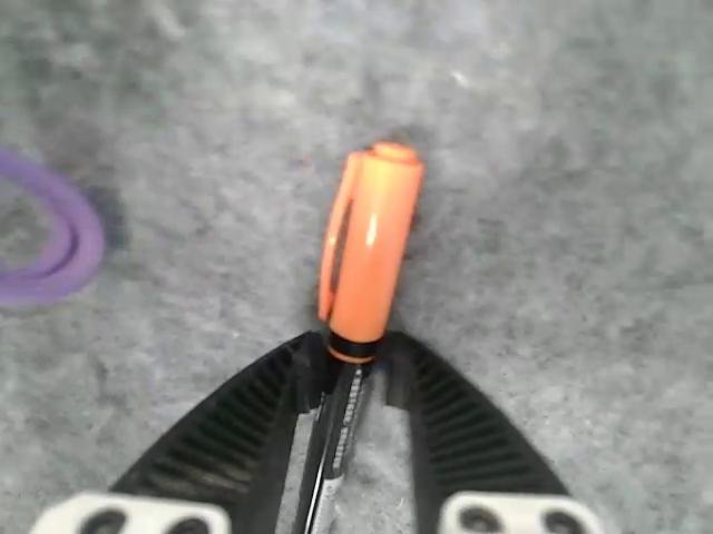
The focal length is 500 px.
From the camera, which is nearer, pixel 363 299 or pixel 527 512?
pixel 527 512

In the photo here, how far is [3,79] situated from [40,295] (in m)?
0.052

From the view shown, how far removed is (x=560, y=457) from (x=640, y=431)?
23 mm

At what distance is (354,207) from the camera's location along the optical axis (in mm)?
122

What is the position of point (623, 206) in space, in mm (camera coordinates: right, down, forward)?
(60, -14, 118)

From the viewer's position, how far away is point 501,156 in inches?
4.56

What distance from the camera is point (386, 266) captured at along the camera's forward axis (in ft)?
0.408

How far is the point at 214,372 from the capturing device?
142 millimetres

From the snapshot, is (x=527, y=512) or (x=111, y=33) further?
(x=111, y=33)

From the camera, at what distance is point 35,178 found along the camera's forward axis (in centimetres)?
11.8

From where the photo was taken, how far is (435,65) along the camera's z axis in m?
0.110

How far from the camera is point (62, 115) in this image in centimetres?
11.6

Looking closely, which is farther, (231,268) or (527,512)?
(231,268)

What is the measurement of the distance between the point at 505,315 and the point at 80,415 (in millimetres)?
124

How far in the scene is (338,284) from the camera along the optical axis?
0.436 ft

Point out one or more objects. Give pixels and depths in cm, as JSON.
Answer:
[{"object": "orange cap", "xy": [368, 246], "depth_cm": 12.2}]

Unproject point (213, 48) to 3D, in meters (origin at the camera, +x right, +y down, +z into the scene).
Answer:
(-0.034, -0.048, 0.110)

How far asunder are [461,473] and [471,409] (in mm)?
17
